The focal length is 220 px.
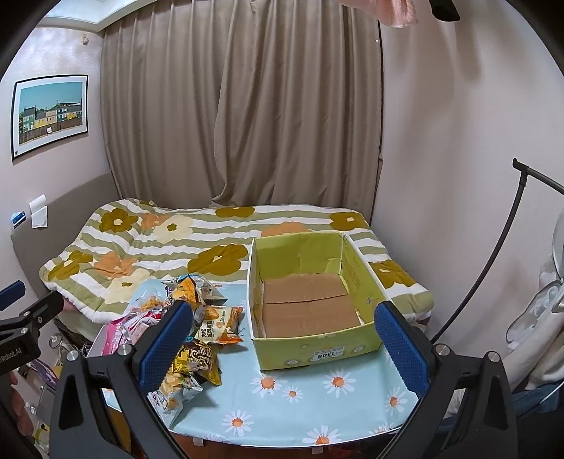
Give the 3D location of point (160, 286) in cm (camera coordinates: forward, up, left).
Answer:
(57.4, -13.8, 37.2)

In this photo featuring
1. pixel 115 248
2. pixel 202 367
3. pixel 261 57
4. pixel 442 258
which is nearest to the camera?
pixel 202 367

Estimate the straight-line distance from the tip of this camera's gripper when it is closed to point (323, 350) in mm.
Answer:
262

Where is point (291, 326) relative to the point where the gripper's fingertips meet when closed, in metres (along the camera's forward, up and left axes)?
(0.331, -0.156, -0.020)

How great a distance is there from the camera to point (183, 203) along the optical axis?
1.68 meters

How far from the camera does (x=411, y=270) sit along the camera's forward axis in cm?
108.4

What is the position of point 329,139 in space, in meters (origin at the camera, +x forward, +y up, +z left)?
(1.454, 0.747, -0.350)

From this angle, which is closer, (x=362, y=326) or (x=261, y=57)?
(x=362, y=326)

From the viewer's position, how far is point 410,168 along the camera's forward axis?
1.06 m

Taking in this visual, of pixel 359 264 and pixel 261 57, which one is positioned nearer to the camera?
pixel 359 264

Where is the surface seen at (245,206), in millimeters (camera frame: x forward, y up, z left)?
(1648, 271, 289)

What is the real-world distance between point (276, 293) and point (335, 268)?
185 mm

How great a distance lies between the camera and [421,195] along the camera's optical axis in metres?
0.99

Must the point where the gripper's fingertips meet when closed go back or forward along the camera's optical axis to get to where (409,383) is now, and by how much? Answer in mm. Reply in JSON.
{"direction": "back", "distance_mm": 60}

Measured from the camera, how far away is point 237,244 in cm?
108.9

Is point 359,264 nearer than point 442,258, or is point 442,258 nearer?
point 359,264

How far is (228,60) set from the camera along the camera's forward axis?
106.2 centimetres

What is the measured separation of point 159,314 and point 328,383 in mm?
358

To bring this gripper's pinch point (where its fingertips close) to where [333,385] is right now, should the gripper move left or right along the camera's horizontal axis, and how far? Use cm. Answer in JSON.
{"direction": "right", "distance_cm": 9.5}

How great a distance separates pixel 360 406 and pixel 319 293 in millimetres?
309

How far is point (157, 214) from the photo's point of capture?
1.44 metres

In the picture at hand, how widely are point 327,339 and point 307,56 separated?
1.66 meters

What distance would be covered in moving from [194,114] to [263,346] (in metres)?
1.58

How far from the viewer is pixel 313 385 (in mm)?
338

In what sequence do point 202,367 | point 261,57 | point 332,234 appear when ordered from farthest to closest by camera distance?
point 261,57 → point 332,234 → point 202,367

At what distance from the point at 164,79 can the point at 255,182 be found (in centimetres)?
117.2

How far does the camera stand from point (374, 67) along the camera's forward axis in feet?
3.45
